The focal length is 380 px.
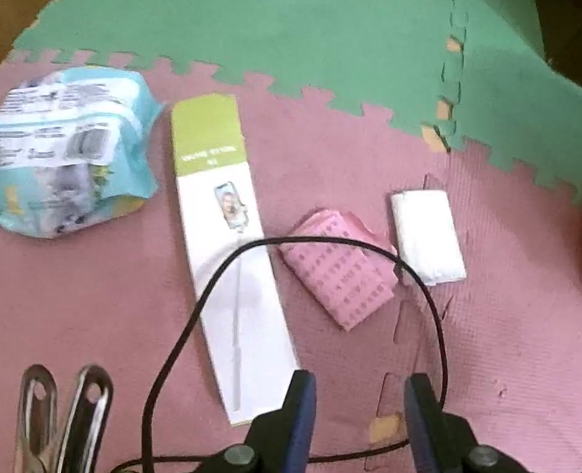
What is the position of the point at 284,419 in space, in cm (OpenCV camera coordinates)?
(-0.3, 4.8, 9.4)

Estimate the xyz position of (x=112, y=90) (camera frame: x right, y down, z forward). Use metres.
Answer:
(-0.147, -0.119, 0.271)

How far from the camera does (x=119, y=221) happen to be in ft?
0.951

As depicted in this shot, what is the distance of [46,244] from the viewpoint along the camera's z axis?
11.05 inches

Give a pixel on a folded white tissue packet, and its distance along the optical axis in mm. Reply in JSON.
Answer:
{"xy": [428, 235], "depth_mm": 289}

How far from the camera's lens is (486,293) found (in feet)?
0.938

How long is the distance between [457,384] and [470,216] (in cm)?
14.5

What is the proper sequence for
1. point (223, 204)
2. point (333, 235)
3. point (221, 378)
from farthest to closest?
point (333, 235) → point (223, 204) → point (221, 378)

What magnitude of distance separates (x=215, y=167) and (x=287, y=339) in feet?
0.410

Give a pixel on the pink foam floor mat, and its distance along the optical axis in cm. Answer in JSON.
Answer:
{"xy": [527, 369], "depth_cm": 26.6}

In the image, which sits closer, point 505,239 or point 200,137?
point 200,137

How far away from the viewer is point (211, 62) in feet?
1.141

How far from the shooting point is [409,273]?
0.280 meters

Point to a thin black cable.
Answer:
[310, 240]

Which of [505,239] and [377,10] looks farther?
[377,10]

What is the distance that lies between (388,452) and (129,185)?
27.3 cm

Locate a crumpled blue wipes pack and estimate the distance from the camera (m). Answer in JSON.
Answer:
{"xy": [60, 152], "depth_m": 0.252}

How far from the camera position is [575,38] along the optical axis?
1.077 ft

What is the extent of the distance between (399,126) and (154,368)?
0.290m

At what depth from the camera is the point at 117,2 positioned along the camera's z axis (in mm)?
383

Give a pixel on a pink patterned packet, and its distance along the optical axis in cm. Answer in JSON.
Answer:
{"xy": [342, 270], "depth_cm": 28.0}

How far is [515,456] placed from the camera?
0.240m
